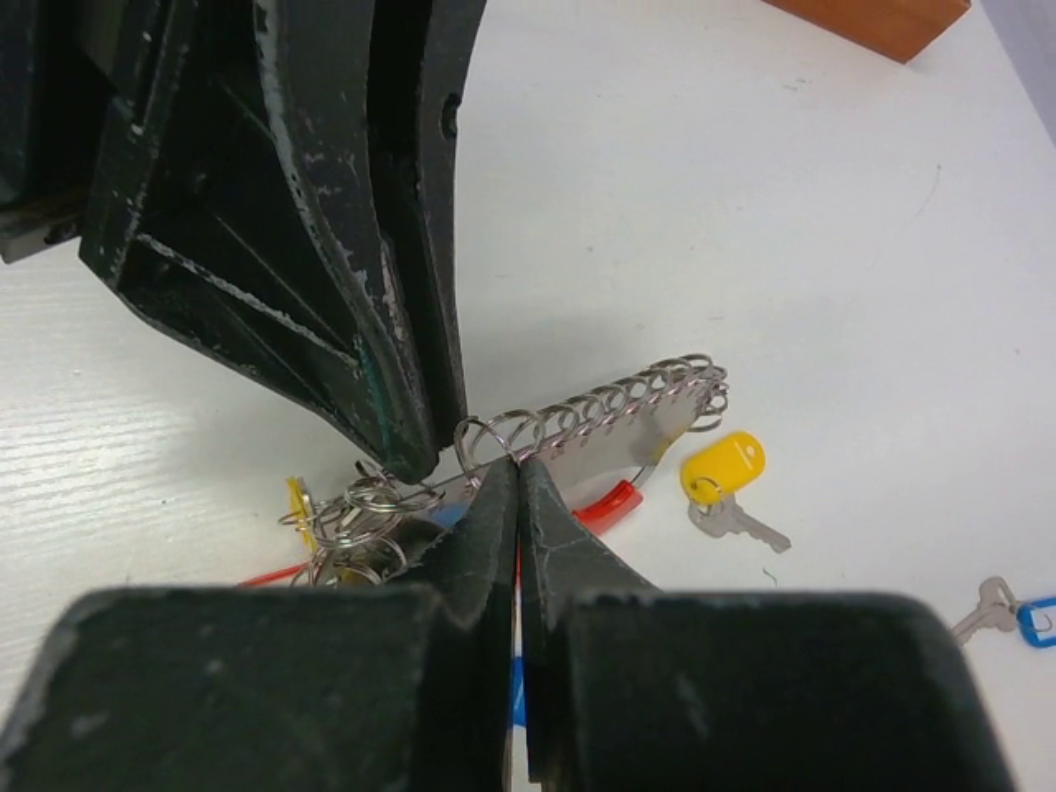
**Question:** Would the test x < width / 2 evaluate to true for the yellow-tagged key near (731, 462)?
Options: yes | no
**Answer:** no

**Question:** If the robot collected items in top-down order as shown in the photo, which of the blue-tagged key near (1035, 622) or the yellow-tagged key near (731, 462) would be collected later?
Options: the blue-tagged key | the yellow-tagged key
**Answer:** the blue-tagged key

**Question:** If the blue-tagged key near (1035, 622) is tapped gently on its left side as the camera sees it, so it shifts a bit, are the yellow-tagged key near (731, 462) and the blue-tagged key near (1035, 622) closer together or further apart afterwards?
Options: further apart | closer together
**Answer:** further apart

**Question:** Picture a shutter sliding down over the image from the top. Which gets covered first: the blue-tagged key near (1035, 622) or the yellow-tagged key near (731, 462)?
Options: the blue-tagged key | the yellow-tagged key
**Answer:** the yellow-tagged key

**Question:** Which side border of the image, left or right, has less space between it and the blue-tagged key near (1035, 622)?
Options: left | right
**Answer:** right

